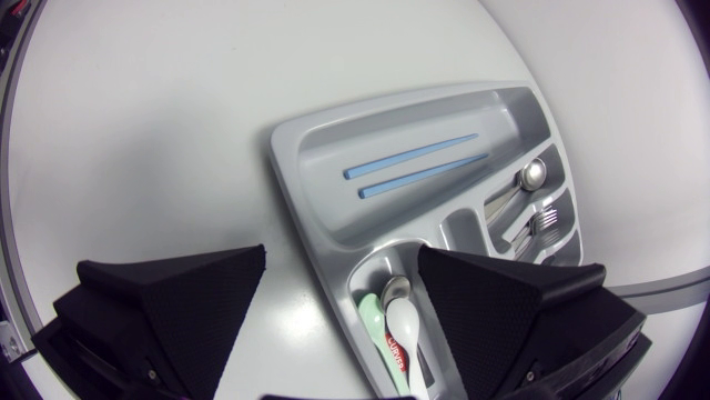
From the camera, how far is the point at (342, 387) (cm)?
Roughly 14.6 centimeters.
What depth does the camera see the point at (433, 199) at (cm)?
Roughly 19.6 centimeters.
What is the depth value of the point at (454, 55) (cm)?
Roughly 29.1 centimeters from the viewpoint.
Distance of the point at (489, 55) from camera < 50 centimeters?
yep
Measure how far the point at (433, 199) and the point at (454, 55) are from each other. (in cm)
I get 22.9 centimeters.
